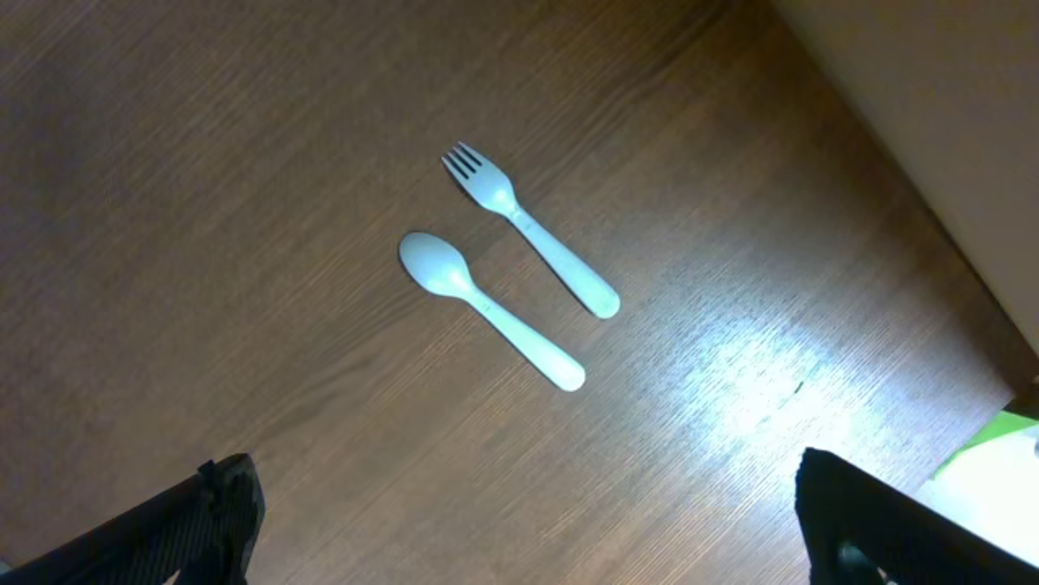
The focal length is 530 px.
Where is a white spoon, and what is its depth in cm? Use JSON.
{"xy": [434, 262], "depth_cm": 35.3}
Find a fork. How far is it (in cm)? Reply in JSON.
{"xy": [471, 168], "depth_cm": 35.3}
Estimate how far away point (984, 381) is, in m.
0.422
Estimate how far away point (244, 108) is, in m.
0.338
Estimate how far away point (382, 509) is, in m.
0.375
